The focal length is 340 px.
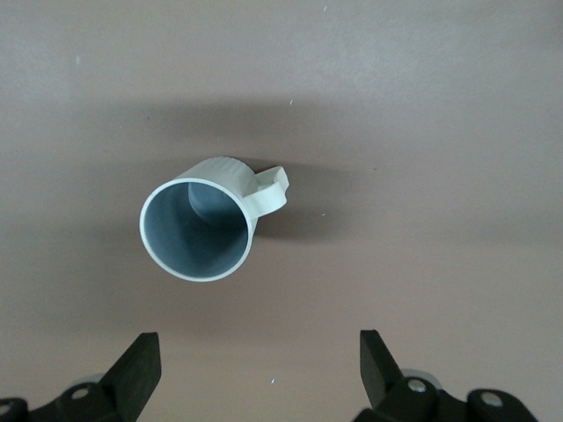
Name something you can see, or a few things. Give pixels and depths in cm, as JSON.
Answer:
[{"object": "cup", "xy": [211, 223], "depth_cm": 35.2}]

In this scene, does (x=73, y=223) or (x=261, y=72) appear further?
(x=73, y=223)

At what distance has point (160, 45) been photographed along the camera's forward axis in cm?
29.9

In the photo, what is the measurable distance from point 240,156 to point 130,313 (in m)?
0.235

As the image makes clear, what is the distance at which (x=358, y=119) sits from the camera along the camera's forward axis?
309mm

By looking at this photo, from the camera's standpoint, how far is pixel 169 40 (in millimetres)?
297

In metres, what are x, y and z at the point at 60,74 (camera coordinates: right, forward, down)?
(-0.208, 0.313, -0.129)

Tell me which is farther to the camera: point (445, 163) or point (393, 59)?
point (445, 163)

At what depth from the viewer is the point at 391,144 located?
31.4 centimetres

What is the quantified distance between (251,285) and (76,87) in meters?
0.261

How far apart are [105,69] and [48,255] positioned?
8.67 inches

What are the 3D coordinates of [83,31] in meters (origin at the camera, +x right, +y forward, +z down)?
(-0.178, 0.299, -0.161)

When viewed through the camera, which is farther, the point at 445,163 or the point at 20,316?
the point at 20,316

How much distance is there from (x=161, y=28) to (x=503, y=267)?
0.402 metres

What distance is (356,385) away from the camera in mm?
415

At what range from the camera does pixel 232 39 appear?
0.293 meters

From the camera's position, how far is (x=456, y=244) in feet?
1.126

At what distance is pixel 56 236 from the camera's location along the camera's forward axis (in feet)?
1.225
